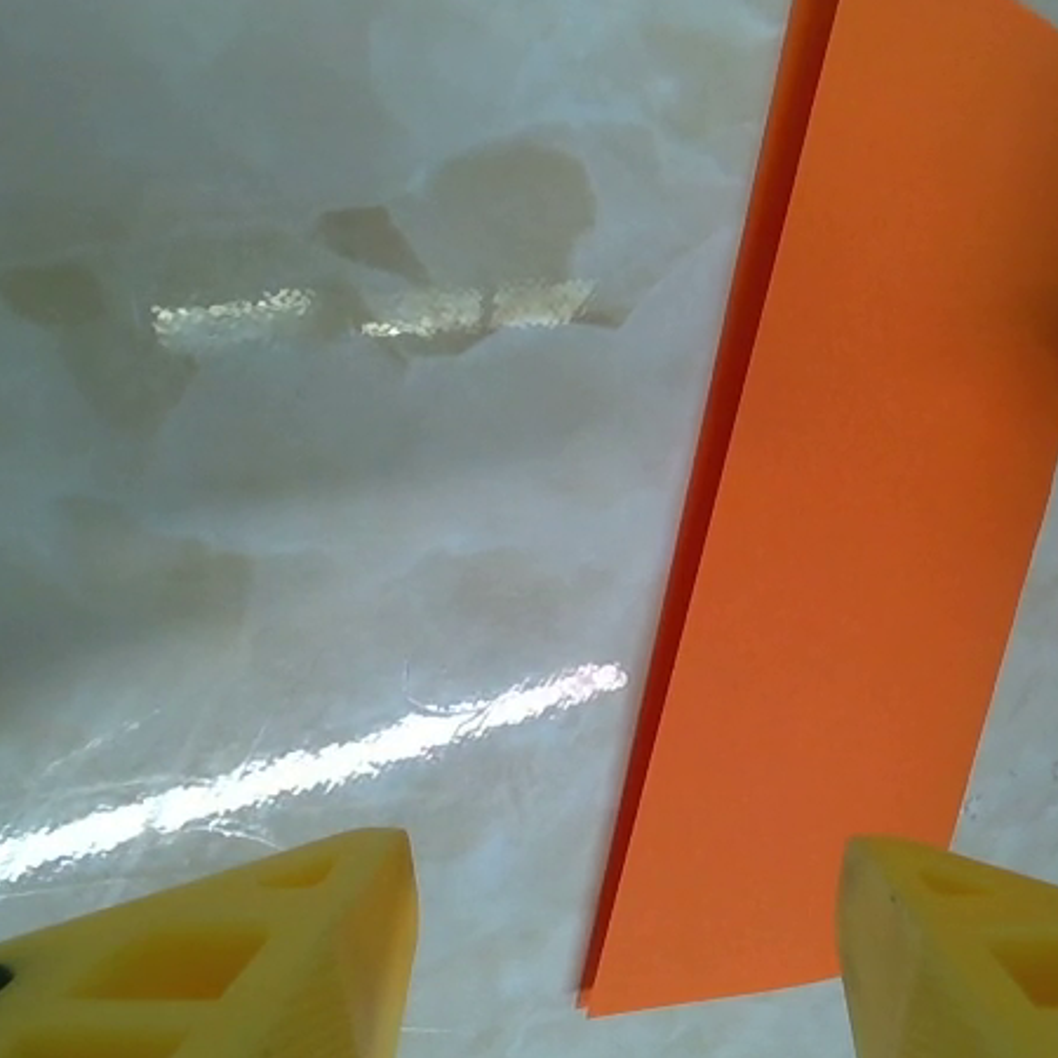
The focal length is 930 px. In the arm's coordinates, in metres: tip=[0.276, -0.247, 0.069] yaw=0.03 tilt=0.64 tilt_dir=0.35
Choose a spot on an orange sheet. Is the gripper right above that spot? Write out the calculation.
Orange sheet: at (948, 165)
Going straight down, the gripper lands at: (414, 689)
Offset right in the picture: about 0.107 m
Offset up in the picture: about 0.080 m
Picture right, in the arm's axes = (cos(yaw), sin(yaw)) = (cos(0.03), sin(0.03)) = (1.000, 0.030)
Picture up, in the arm's axes = (-sin(yaw), cos(yaw)) = (-0.030, 1.000)
Move = offset right * picture right + offset up * picture up = 0.107 * (1.000, 0.030) + 0.080 * (-0.030, 1.000) = (0.105, 0.083) m
Goal = tip + move = (0.276, -0.247) + (0.105, 0.083) = (0.381, -0.164) m
Length of the move = sqrt(0.105^2 + 0.083^2) = 0.134 m
Lined up (within 0.02 m)? 0.134 >= 0.02, so no
